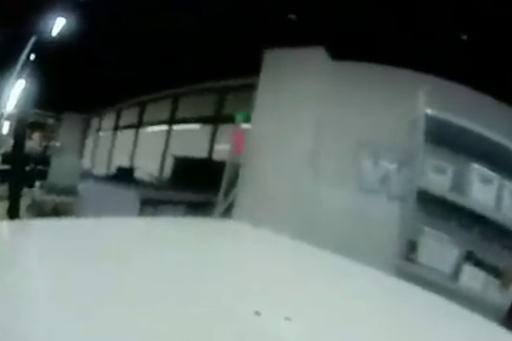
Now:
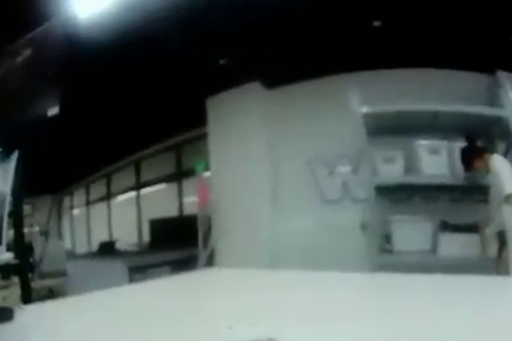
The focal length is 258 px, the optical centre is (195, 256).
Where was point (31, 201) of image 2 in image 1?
[56, 115]
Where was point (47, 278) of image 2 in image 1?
[54, 193]
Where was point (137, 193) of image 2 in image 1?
[169, 128]
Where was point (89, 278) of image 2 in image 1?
[99, 201]
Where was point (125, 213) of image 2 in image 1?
[151, 144]
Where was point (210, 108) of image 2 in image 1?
[267, 60]
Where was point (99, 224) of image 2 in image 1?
[123, 150]
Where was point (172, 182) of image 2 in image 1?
[208, 125]
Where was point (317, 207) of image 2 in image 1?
[351, 190]
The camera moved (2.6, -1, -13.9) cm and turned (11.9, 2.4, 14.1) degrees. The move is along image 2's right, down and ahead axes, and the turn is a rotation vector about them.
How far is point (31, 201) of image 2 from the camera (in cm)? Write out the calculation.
In image 1: (56, 115)
Lens distortion: too large to triangulate
Estimated depth ≈ 450.7 cm
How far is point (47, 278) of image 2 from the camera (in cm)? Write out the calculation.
In image 1: (54, 193)
Lens distortion: too large to triangulate
Estimated depth ≈ 294.9 cm
